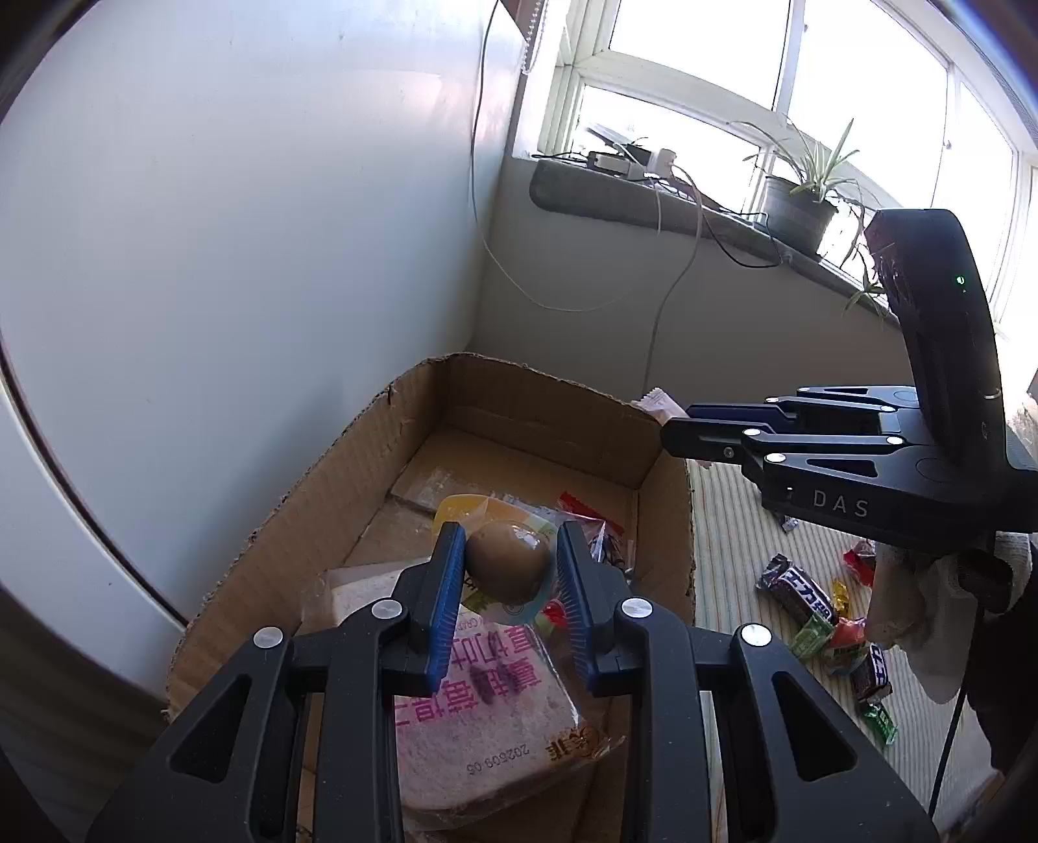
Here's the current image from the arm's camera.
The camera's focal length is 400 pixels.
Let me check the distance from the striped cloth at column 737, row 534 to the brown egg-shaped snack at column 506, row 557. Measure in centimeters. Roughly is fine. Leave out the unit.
23
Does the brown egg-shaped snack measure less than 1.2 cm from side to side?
nope
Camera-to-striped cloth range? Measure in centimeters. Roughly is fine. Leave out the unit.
26
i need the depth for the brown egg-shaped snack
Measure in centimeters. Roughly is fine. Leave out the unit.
11
